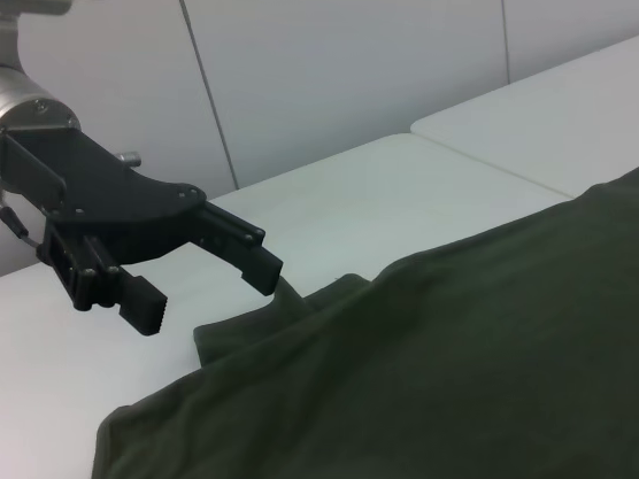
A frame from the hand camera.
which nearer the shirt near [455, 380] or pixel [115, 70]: the shirt near [455, 380]
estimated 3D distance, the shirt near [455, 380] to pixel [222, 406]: 15.2 centimetres
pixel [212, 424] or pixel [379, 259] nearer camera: pixel [212, 424]
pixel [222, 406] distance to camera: 45.6 centimetres
